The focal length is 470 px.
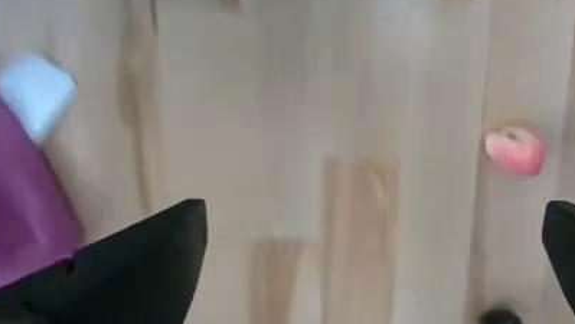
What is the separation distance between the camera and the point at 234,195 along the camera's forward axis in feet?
0.895

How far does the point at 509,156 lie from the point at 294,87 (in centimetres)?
12.1

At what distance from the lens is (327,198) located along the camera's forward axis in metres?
0.270

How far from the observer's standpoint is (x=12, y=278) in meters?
0.273

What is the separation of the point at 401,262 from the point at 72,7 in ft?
0.756

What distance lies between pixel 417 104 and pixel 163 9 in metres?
0.145

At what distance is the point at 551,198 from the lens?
10.30 inches

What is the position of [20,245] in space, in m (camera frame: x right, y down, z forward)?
(-0.144, 0.045, 0.270)

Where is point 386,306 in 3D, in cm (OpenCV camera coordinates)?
(6.2, 8.9, 28.7)

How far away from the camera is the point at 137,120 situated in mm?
265

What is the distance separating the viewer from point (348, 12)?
0.241 metres

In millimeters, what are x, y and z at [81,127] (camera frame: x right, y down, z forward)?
(-112, -19, 268)

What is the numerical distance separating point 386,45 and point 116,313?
0.206 m

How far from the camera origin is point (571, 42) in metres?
0.237

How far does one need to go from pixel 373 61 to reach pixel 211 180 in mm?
113

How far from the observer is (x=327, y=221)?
0.273 m

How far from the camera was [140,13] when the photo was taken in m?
0.249
